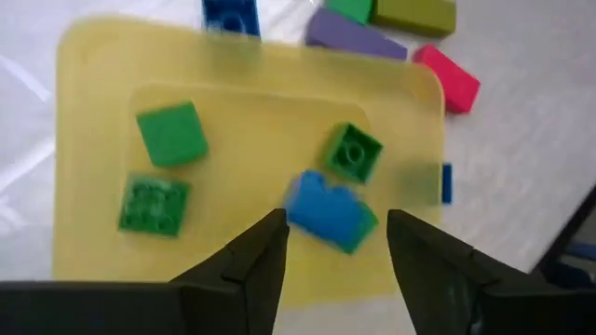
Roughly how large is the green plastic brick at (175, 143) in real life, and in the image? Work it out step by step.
Physical size: about 3.0 cm
Endpoints: (164, 108), (182, 163)
Size in pixels = sqrt((182 - 164)^2 + (163 - 108)^2) = 58 px
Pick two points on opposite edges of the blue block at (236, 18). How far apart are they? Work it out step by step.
Physical size: about 3.1 cm
Endpoints: (204, 18), (257, 18)
Size in pixels = 257 - 204 = 53 px
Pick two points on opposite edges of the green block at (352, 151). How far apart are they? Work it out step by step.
Physical size: about 3.3 cm
Endpoints: (339, 175), (364, 132)
Size in pixels = sqrt((364 - 339)^2 + (175 - 132)^2) = 50 px
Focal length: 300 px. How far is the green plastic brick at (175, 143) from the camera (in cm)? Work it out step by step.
Depth = focal length * physical size / size in pixels = 300 * 3.0 / 58 = 15.5 cm
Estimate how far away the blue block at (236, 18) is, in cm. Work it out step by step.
Depth = focal length * physical size / size in pixels = 300 * 3.1 / 53 = 17.5 cm
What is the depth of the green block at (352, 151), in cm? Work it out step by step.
Depth = focal length * physical size / size in pixels = 300 * 3.3 / 50 = 19.8 cm
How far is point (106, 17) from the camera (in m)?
0.17
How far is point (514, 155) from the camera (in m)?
0.29
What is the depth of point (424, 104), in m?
0.25
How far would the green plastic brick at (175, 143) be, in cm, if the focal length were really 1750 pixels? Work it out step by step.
Depth = focal length * physical size / size in pixels = 1750 * 3.0 / 58 = 90.5 cm
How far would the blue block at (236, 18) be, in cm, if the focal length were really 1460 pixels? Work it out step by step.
Depth = focal length * physical size / size in pixels = 1460 * 3.1 / 53 = 85.4 cm
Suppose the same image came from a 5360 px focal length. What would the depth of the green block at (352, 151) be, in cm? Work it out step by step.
Depth = focal length * physical size / size in pixels = 5360 * 3.3 / 50 = 353.8 cm
